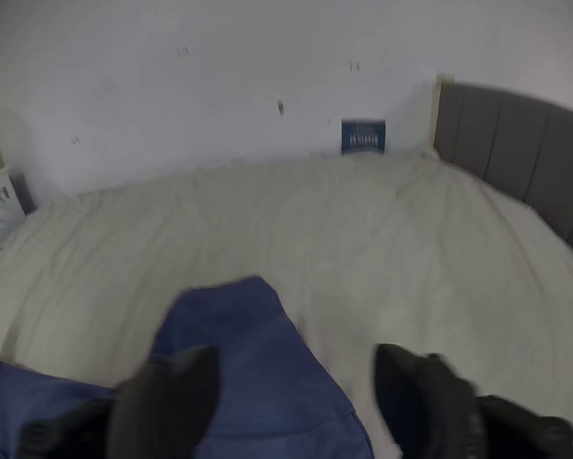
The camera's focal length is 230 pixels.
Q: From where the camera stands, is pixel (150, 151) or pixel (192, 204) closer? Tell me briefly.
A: Pixel (192, 204).
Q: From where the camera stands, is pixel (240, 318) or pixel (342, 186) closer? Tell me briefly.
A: Pixel (240, 318).
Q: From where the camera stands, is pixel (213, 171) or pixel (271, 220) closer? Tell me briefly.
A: Pixel (271, 220).
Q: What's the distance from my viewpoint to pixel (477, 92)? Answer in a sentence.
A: I'd estimate 453 millimeters.
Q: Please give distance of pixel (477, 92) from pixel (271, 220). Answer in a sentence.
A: It comes to 696 millimeters.
